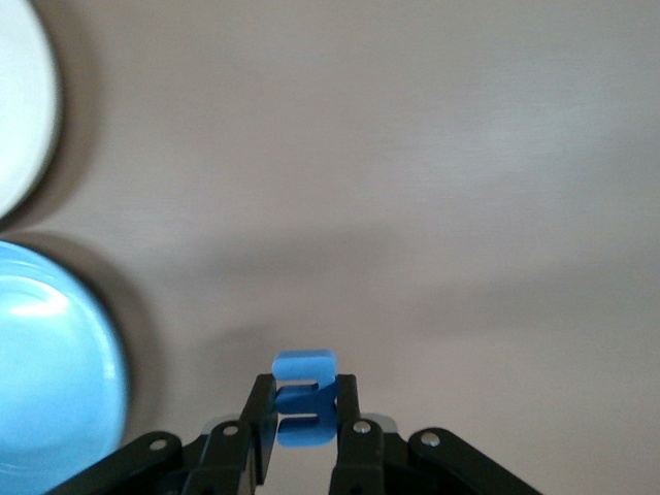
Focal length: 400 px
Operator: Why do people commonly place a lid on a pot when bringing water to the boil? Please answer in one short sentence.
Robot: A lid traps heat, so the water boils sooner.
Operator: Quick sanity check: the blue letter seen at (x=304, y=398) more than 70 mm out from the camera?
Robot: Yes
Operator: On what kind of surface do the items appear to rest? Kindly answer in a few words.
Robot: A plain, smooth, pale greyish surface
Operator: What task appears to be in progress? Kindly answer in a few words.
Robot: Picking up or placing a small blue piece
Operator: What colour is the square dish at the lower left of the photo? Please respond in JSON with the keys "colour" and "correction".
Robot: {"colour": "blue", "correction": "The dish at the lower left has a rounded edge; it is not square."}
